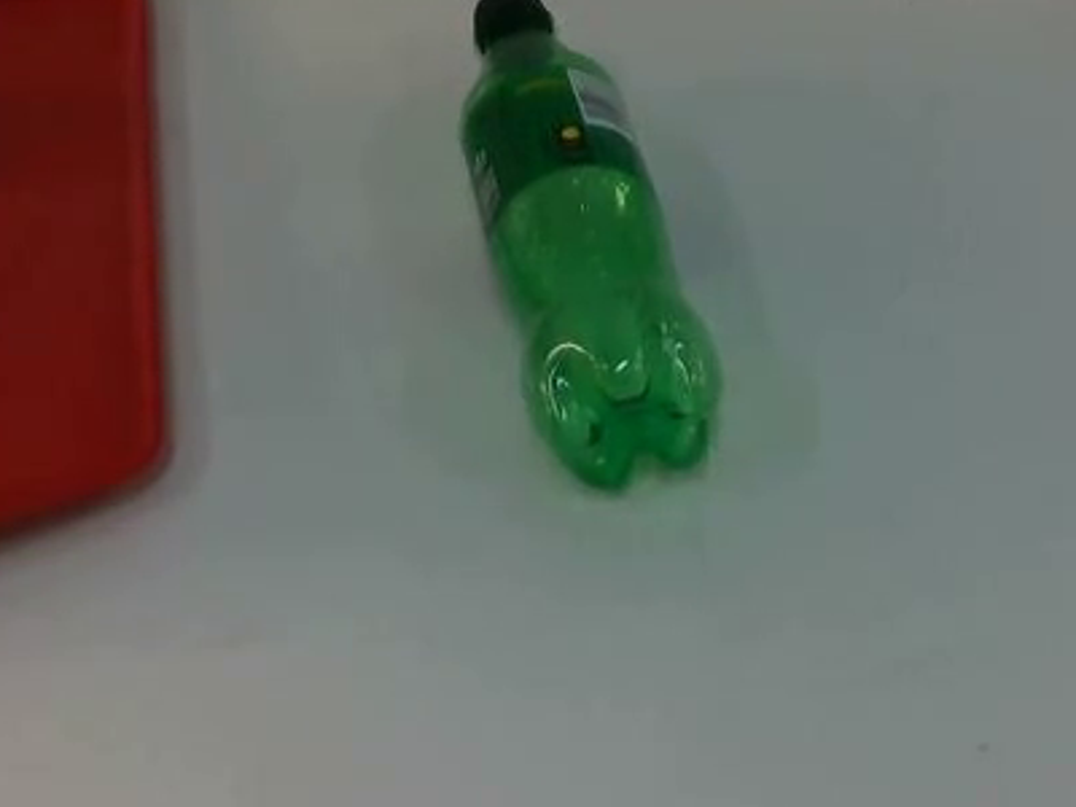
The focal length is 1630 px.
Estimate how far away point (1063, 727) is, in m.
0.453
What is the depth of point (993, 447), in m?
0.523
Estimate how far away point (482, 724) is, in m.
0.463
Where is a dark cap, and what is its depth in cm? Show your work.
Location: (507, 9)
Edge pixels: (475, 23), (542, 4)
Apparent size = sqrt((542 - 475)^2 + (23 - 4)^2) = 70 px
True size ≈ 2.7 cm
Distance from the camera = focal length * true size / apparent size = 1630 * 2.7 / 70 = 62.9 cm
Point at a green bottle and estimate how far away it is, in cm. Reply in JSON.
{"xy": [620, 377], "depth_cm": 48.6}
